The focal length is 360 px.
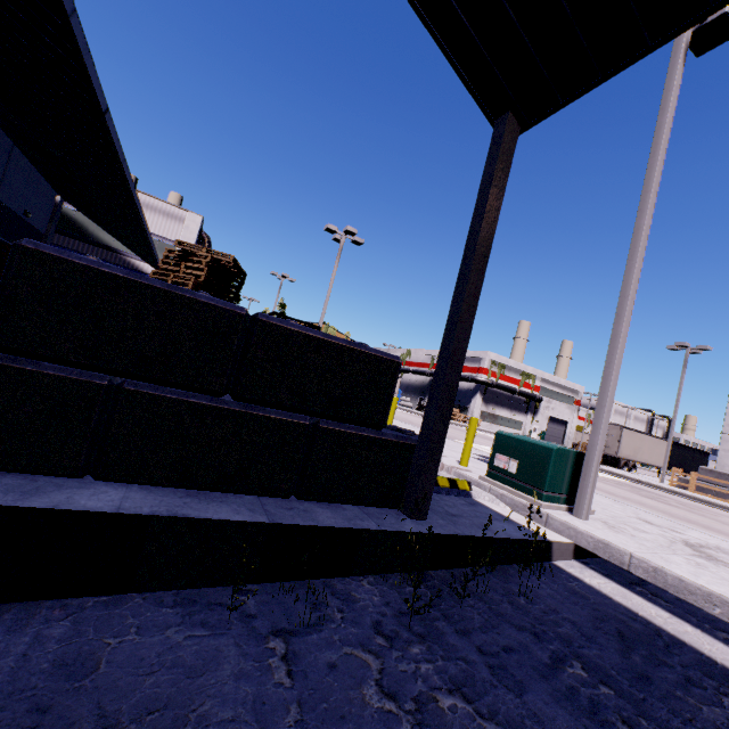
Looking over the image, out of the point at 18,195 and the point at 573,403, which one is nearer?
the point at 18,195

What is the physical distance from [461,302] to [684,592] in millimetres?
4319

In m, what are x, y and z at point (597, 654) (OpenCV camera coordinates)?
(2.15, 2.68, 3.37)

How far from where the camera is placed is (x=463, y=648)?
310cm

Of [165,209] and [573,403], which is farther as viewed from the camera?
[573,403]

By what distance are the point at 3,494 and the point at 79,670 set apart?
4.62 feet

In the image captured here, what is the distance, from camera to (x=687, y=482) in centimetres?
2428

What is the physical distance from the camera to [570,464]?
6.54 meters

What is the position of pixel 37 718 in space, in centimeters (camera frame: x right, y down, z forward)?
(-174, 188, 193)

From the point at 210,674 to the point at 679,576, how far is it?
5189mm

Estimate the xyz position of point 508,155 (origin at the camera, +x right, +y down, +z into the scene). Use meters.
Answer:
(1.97, -2.86, 4.98)

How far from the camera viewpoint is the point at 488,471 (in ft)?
24.5

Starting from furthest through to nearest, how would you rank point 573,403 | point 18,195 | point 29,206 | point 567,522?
1. point 573,403
2. point 29,206
3. point 18,195
4. point 567,522

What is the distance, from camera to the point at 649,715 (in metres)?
2.76

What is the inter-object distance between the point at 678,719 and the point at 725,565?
4.02m

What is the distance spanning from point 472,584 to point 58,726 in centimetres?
369

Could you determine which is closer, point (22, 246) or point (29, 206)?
point (22, 246)

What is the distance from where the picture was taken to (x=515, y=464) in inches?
273

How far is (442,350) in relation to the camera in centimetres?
490

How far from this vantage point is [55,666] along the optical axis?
2.23m

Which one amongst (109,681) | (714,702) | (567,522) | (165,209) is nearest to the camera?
(109,681)

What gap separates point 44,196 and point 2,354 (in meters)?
24.0

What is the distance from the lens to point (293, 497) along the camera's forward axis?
4.31m
